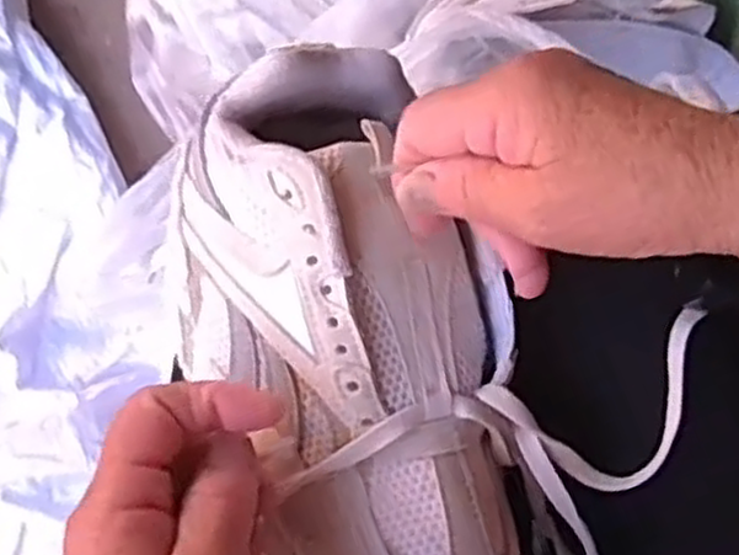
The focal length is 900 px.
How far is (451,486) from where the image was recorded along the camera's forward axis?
32.7 centimetres

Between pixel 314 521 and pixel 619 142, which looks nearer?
pixel 619 142

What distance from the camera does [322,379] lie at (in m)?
0.33

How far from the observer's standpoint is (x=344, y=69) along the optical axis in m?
0.36

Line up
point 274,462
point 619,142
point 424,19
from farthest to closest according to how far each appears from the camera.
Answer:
point 424,19, point 274,462, point 619,142

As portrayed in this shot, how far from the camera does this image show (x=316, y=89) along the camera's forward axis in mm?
360

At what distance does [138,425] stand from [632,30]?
533mm

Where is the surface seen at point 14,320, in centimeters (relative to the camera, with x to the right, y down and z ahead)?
(-28.3, 3.4, 77.9)

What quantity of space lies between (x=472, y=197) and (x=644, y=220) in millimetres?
58

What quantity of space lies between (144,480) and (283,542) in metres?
0.07

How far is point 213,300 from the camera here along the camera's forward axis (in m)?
0.36

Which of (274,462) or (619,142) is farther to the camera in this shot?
(274,462)

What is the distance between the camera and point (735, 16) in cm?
69.2

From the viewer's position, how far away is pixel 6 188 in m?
0.82

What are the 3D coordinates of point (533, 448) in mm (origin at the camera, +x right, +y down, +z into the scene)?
(63, 66, 345)

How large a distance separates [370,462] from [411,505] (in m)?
0.02

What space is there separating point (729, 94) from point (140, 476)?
0.53m

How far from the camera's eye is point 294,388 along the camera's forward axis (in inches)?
13.36

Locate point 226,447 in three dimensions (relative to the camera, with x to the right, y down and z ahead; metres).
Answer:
(-0.047, 0.058, 0.319)

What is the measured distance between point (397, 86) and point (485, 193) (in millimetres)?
96

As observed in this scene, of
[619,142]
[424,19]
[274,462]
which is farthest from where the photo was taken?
[424,19]

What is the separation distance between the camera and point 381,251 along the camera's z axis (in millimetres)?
332
